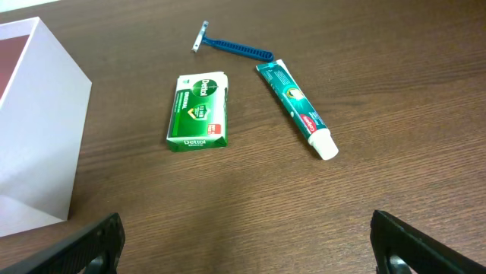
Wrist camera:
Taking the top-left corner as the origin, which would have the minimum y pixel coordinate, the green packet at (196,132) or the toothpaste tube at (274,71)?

The toothpaste tube.

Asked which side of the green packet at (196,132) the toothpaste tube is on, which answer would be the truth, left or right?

Right.

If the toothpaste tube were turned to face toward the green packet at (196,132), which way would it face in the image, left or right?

Left.

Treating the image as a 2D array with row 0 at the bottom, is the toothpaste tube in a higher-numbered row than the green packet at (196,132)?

Yes.

